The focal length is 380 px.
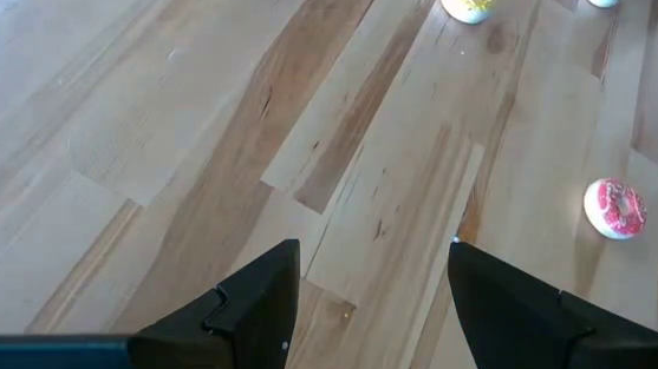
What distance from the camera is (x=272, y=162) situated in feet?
0.82

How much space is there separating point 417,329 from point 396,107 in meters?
0.16

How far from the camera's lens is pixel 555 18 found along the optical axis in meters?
0.37

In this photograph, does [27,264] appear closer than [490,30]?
Yes

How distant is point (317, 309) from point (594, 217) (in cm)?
23.2

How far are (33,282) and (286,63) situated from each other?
197 millimetres

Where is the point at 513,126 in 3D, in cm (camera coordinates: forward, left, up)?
(31.0, -15.3, 4.8)

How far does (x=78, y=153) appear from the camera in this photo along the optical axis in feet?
0.73

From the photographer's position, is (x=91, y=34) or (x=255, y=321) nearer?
(x=255, y=321)

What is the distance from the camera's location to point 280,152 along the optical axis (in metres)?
0.25

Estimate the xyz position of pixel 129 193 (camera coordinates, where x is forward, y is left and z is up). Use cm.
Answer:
(22.3, 11.4, -0.6)

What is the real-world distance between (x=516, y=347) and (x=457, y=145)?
23.6cm

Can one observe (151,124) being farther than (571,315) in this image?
Yes

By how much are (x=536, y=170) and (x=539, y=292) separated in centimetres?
26.4

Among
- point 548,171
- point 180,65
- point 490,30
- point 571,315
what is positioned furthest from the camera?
point 490,30

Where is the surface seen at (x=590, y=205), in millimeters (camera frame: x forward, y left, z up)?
(293, -209, -17)

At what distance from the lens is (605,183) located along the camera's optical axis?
11.57 inches

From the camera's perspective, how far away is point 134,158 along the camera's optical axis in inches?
9.05

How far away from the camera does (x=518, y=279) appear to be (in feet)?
0.26

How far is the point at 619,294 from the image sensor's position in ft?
0.92

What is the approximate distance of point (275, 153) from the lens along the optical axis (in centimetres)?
25.2

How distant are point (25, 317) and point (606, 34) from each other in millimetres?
527

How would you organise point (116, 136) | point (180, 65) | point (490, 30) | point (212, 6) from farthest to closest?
point (490, 30)
point (212, 6)
point (180, 65)
point (116, 136)
